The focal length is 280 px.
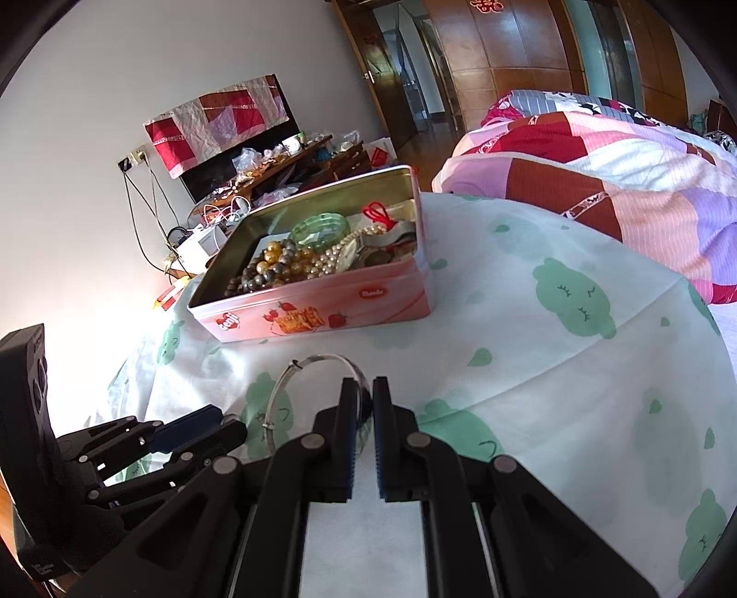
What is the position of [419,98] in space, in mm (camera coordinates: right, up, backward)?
(838, 3017, -3022)

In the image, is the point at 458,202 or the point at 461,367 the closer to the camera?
the point at 461,367

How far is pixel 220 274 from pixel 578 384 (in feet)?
0.995

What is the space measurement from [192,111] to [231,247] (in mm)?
1405

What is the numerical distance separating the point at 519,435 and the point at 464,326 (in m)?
0.077

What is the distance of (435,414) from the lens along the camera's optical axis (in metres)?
0.134

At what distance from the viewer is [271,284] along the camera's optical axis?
0.706 ft

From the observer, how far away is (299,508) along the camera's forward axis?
0.051m

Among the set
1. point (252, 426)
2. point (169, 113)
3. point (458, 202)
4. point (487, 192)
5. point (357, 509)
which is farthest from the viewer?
point (169, 113)

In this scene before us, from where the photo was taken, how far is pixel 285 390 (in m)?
0.177

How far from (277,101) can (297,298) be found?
190.6 cm

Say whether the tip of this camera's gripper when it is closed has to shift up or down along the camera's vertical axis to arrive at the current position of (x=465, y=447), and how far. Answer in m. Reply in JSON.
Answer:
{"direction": "down", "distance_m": 0.026}

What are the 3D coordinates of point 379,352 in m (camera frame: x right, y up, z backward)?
(0.012, -0.024, -0.175)

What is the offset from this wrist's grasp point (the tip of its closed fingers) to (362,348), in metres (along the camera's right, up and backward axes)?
(0.001, 0.014, -0.053)

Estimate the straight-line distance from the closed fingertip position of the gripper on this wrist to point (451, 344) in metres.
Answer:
0.064

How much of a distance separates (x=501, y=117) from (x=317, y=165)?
3.796 ft

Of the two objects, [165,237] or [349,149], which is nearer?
[165,237]

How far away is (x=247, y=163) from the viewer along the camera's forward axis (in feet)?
4.054

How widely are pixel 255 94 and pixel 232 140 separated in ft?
1.273

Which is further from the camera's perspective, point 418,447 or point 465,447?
point 465,447

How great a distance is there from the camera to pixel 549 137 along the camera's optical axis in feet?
1.469

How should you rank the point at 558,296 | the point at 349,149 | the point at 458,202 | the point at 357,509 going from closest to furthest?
the point at 357,509 → the point at 558,296 → the point at 458,202 → the point at 349,149

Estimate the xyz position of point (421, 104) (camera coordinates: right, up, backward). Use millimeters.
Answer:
(871, 2931, -3075)

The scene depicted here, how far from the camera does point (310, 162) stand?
1.579m

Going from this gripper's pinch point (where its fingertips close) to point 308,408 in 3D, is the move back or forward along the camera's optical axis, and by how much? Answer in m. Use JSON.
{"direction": "forward", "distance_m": 0.033}

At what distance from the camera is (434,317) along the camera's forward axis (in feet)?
0.589

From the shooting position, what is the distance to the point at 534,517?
0.046 meters
